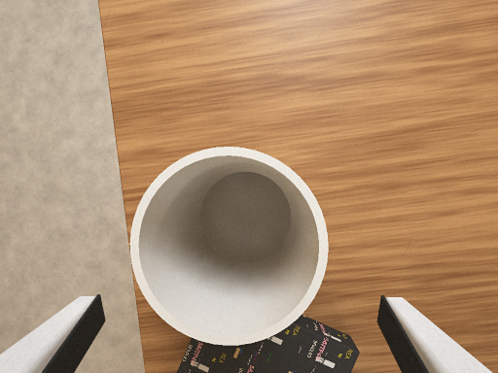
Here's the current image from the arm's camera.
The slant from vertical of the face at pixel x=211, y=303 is 0 deg.
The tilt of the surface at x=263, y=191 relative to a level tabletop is 0 deg.
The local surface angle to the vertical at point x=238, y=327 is 0 deg.
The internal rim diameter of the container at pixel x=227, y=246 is 9.6 centimeters.
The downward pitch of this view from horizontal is 87 deg.
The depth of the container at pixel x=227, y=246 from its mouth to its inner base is 15.5 centimeters.
